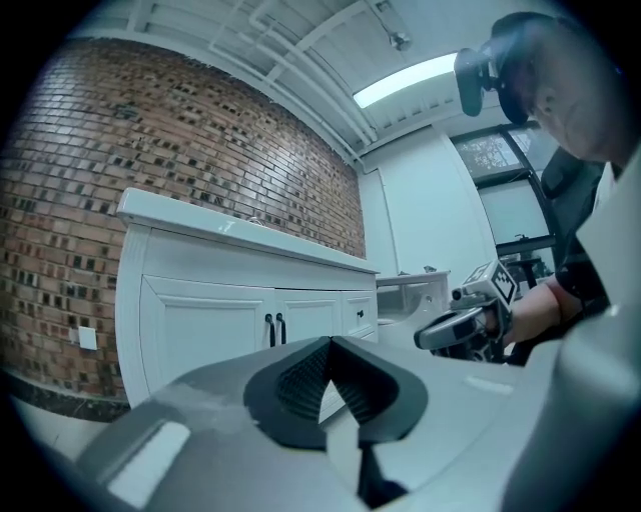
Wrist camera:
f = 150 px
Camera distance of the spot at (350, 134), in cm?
195.8cm.

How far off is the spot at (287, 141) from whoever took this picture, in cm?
113.9cm.

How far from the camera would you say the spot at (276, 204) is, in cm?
96.7cm.

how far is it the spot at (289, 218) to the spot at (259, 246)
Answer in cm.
72.3cm.

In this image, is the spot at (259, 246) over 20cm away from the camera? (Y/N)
Y.

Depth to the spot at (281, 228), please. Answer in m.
0.967m.

